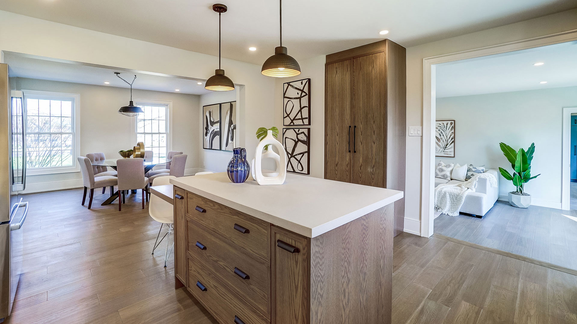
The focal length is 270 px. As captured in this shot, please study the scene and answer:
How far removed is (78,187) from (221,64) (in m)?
4.75

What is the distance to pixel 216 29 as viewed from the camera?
2.92 m

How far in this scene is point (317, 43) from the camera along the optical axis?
332cm

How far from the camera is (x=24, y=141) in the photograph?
2.22m

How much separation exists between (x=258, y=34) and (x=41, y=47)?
2186 millimetres

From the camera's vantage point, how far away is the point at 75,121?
5.90 metres

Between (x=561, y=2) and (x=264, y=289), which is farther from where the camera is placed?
(x=561, y=2)

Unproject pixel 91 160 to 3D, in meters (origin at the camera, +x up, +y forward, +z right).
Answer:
(0.04, 5.27, -3.89)

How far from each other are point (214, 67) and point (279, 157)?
104 inches

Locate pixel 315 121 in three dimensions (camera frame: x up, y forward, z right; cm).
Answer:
(60, 399, 41)

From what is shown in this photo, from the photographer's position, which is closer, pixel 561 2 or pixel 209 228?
pixel 209 228

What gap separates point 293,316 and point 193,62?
3.57 meters

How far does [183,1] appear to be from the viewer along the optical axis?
91.0 inches

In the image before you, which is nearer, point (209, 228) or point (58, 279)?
point (209, 228)

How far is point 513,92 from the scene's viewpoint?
5.38m

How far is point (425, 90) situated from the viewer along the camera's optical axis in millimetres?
3213

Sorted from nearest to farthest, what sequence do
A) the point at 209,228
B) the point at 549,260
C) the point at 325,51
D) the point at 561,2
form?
the point at 209,228 < the point at 561,2 < the point at 549,260 < the point at 325,51

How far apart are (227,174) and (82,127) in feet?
18.7

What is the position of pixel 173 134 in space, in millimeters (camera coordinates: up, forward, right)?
(769, 7465, -3222)

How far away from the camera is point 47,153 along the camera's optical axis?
5.73m

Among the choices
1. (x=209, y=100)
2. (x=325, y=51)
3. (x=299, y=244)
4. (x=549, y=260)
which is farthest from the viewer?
(x=209, y=100)

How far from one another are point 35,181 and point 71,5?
4968mm

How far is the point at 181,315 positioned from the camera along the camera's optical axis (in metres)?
1.84
